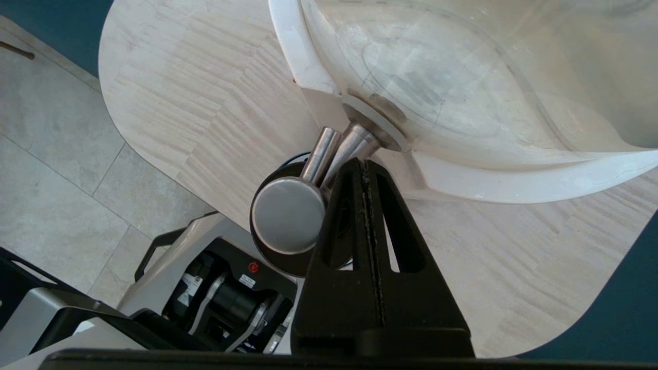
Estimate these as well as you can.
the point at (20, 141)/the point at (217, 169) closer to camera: point at (217, 169)
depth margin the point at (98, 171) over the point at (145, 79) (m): 0.9
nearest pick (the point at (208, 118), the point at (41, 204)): point at (208, 118)
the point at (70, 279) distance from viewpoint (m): 1.3
